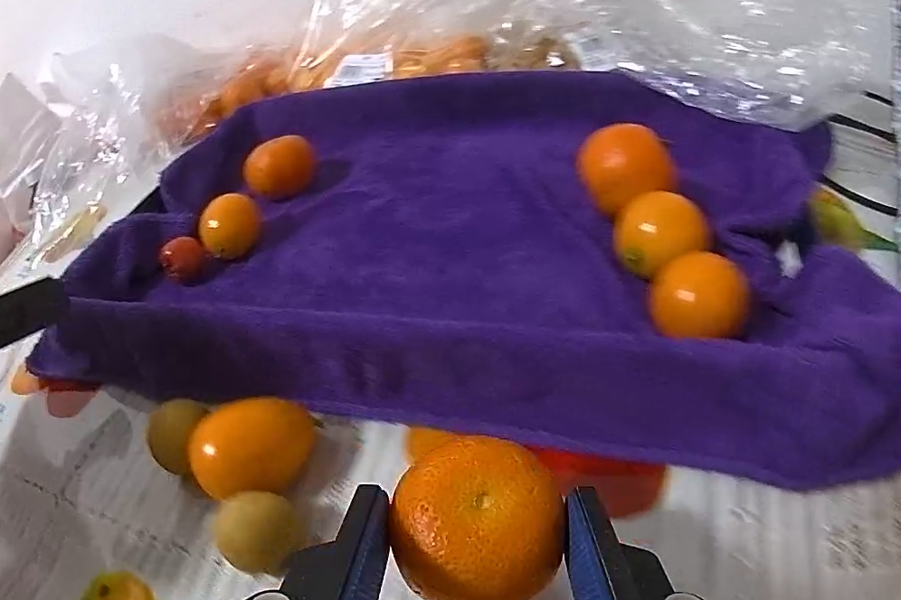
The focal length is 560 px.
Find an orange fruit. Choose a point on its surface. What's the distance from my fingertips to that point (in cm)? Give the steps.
Where the fingertips would meet: at (481, 513), depth ~ 12.9 cm
Orange fruit: at (478, 517), depth ~ 10.6 cm
Forward = object depth - fingertip depth = 10.6 - 12.9 = -2.3 cm
Right of the fingertips ~ -0.1 cm
Down from the fingertips ~ -0.6 cm
Distance = sqrt(forward**2 + right**2 + down**2) = sqrt((-2.3)**2 + (-0.1)**2 + (-0.6)**2) = 2.4 cm
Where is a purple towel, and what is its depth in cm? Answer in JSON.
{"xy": [443, 280], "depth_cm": 21.9}
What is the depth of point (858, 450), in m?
0.131
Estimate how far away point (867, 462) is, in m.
0.134
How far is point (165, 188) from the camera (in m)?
0.276
